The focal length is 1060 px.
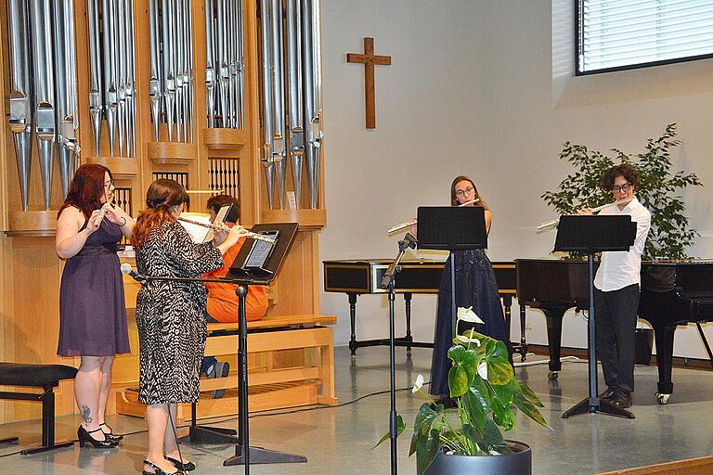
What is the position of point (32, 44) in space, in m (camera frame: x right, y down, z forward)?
(-1.97, -1.18, 6.44)

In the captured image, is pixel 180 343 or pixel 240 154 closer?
pixel 180 343

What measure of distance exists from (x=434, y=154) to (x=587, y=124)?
70.7 inches

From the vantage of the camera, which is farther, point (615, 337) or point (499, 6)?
point (499, 6)

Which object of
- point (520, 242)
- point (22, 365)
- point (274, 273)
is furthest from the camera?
point (520, 242)

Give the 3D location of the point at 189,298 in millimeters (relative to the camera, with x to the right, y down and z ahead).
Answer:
(-790, 288, 5004)

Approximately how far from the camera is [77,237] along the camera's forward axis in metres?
5.56

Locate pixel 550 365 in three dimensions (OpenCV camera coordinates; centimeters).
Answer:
(150, 99, 812)

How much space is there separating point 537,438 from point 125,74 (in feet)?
11.3

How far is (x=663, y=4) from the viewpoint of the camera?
972 centimetres

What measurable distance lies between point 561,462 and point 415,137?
247 inches

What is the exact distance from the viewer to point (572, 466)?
516 centimetres

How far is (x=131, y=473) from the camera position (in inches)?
204

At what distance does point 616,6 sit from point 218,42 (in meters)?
4.59

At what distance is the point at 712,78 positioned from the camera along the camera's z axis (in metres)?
9.08

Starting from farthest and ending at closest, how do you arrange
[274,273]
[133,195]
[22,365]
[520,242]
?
[520,242]
[133,195]
[22,365]
[274,273]

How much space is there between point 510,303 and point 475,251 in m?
2.44

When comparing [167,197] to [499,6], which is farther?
[499,6]

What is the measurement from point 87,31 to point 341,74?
4.08 metres

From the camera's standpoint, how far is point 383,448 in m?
5.72

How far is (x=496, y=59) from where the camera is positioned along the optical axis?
1117 cm

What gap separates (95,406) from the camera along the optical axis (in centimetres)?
579

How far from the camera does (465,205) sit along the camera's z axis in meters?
6.48
